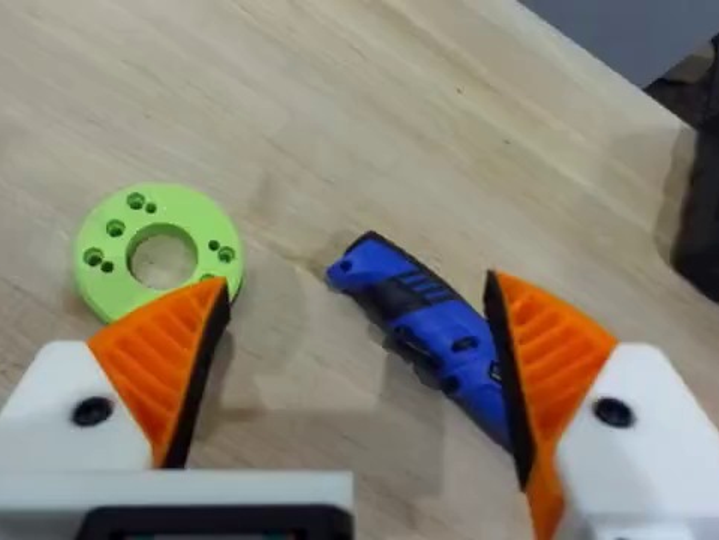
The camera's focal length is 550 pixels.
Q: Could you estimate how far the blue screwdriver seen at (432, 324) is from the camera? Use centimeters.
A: 32.4
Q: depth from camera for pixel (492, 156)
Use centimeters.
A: 42.1
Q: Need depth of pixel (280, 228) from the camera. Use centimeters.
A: 34.6
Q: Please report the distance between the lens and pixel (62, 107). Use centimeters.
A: 31.9
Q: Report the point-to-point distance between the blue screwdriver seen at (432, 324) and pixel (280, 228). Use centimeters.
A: 11.1
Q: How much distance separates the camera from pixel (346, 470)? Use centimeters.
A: 32.1
